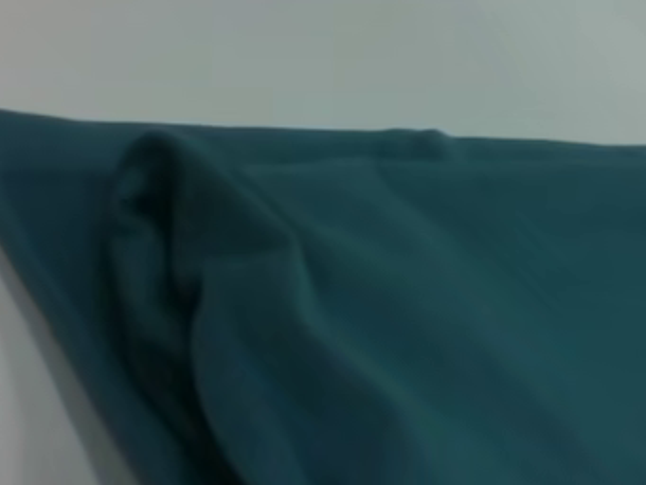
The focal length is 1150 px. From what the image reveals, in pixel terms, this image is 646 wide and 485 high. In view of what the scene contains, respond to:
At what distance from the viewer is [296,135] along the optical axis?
0.369 m

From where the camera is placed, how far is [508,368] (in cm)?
33.4

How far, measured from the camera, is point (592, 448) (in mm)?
328

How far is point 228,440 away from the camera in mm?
261

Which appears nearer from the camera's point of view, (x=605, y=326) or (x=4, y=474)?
(x=4, y=474)

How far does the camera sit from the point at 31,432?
0.818 feet

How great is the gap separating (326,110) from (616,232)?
0.117 metres

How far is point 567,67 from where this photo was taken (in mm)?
538

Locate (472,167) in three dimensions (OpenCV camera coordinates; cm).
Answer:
(5.2, -2.6, 40.7)

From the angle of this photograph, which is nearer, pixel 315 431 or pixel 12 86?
pixel 315 431

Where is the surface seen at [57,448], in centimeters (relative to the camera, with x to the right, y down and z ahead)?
(-5.8, 4.5, 25.0)

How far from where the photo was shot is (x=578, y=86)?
530mm

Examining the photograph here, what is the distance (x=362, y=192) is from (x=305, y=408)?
0.102 metres

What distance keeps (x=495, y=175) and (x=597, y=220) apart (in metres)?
0.045

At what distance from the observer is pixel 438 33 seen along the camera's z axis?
0.493m

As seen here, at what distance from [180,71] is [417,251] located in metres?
0.097

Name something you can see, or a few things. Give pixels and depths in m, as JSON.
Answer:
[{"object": "blue shirt", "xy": [580, 415], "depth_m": 0.336}]

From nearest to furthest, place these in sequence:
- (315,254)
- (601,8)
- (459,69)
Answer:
(315,254), (459,69), (601,8)
